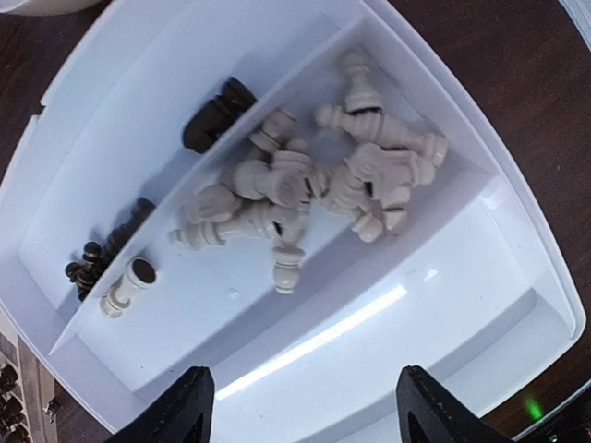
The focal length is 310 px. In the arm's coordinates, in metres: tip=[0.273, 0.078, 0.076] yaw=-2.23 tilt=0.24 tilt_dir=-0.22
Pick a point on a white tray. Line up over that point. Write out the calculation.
White tray: at (468, 297)
Where the gripper would land: (317, 300)
Offset right in the picture: about 0.083 m
Offset up in the picture: about -0.003 m
Picture right, in the arm's axes = (cos(yaw), sin(yaw)) = (cos(-2.23), sin(-2.23)) = (-0.612, -0.790)
Picture up, in the arm's axes = (-sin(yaw), cos(yaw)) = (0.790, -0.612)
Move = offset right * picture right + offset up * picture up = 0.083 * (-0.612, -0.790) + (-0.003) * (0.790, -0.612) = (-0.053, -0.064) m
New position = tip + move = (0.273, 0.078) + (-0.053, -0.064) = (0.220, 0.014) m
Length of the move = sqrt((-0.053)^2 + (-0.064)^2) = 0.083 m
Lined up before moving (within 0.02 m)? 0.083 >= 0.02, so no
